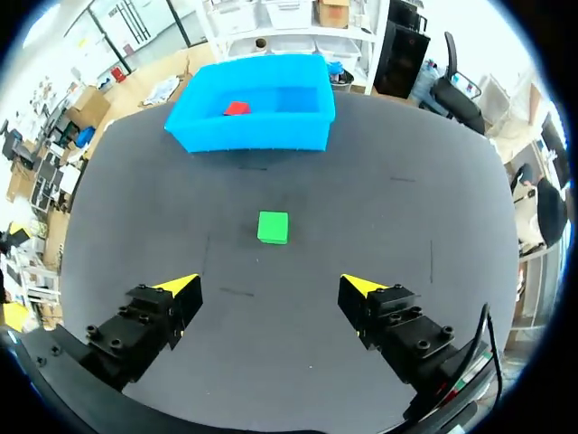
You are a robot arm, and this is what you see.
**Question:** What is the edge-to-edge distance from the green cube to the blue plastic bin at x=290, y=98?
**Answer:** 95 millimetres

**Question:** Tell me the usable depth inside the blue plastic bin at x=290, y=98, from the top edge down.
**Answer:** 68 millimetres

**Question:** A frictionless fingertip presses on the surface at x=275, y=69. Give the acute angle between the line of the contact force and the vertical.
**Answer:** 85°

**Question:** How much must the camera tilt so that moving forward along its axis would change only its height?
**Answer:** 17°

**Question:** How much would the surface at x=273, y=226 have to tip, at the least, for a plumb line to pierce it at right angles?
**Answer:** 1°

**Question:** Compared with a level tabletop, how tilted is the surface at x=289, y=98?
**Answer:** 2°

